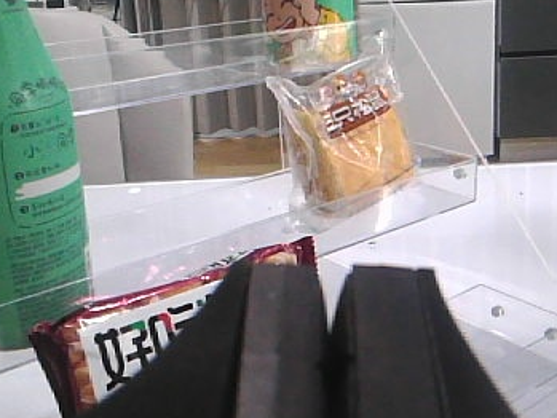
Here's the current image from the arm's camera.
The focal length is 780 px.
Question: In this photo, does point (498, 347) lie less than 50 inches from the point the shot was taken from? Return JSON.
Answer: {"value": true}

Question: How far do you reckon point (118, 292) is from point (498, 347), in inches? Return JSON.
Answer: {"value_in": 11.2}

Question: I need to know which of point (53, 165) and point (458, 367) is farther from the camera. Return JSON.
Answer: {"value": "point (53, 165)"}

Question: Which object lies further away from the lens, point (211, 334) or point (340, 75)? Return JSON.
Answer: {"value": "point (340, 75)"}

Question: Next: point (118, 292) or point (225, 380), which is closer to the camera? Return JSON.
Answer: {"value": "point (225, 380)"}

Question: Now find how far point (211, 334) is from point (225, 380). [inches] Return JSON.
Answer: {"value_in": 0.4}

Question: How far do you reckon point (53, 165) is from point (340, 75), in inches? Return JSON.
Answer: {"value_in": 8.0}

